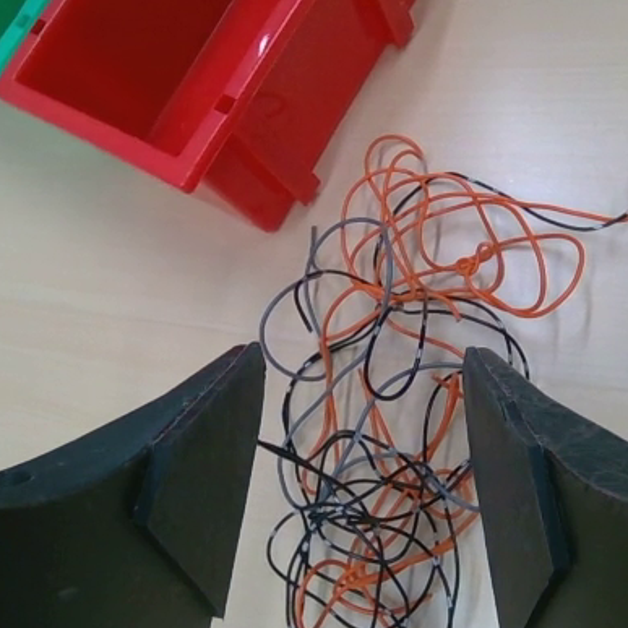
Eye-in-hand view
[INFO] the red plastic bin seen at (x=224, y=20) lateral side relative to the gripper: Left
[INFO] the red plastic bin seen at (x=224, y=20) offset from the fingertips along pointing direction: 24.5 centimetres
